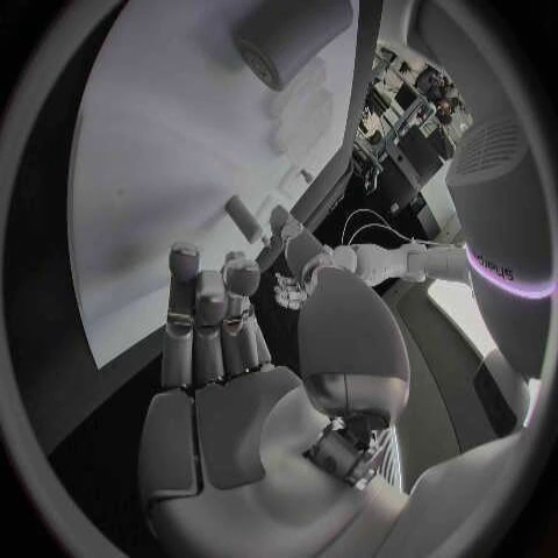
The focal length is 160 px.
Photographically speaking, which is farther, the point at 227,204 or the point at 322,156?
the point at 322,156

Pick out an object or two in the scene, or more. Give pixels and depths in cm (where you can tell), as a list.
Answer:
- board (151, 174): 5.8 cm
- short cylinder (242, 216): 13.1 cm
- larger grey cylinder (291, 40)

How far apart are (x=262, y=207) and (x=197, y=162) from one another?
152 millimetres

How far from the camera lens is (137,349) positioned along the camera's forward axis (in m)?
0.197

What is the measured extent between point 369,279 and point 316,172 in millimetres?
280

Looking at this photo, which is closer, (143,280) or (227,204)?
(143,280)

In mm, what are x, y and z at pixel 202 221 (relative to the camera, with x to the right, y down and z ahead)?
(-62, -40, 125)

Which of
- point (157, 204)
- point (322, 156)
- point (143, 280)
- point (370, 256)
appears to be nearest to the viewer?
point (157, 204)

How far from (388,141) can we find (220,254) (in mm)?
1272

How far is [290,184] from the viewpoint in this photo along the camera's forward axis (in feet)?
0.771

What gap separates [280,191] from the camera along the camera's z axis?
9.33 inches

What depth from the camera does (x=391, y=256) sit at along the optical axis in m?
0.426

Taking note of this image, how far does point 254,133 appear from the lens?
0.106 metres

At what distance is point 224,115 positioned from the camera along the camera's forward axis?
0.074 m

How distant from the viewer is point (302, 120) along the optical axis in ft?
0.384

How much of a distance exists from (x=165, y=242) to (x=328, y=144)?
0.281 m

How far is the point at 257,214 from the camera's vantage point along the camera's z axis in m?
0.230

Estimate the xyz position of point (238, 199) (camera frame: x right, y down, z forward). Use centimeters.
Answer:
(-3.3, -5.8, 13.5)
